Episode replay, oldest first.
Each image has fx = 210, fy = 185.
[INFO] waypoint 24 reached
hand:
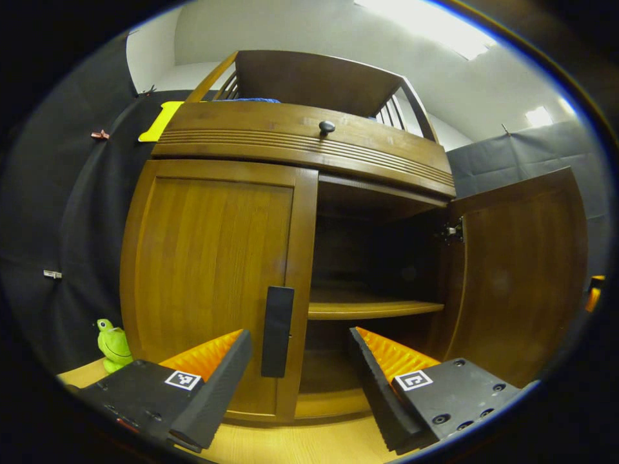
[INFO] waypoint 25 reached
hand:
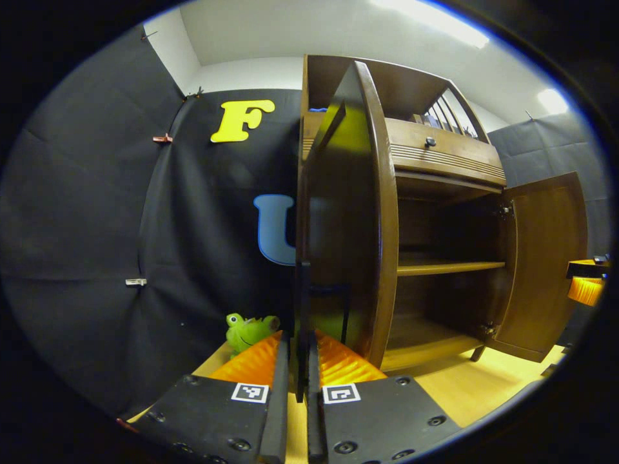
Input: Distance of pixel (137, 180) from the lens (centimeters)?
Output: 58.3 cm
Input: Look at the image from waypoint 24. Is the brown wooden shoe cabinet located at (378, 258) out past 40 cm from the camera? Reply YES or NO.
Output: YES
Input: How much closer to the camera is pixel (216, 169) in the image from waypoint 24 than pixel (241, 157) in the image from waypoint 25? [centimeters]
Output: 56.6 cm
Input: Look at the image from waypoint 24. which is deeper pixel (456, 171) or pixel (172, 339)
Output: Pixel (456, 171)
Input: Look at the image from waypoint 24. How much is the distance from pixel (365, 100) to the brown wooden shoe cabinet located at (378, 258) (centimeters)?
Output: 68.8 cm
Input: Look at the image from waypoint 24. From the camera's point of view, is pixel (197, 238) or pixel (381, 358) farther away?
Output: Pixel (197, 238)
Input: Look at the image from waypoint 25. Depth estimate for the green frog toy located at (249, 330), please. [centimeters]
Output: 44.4 cm
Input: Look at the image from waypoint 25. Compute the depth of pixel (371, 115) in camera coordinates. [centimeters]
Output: 10.8 cm
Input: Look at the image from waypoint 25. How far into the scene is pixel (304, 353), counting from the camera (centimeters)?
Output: 10.5 cm
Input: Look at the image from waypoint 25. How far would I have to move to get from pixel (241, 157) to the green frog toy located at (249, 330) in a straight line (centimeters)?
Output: 76.6 cm
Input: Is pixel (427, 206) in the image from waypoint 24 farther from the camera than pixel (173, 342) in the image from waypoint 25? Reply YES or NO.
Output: NO
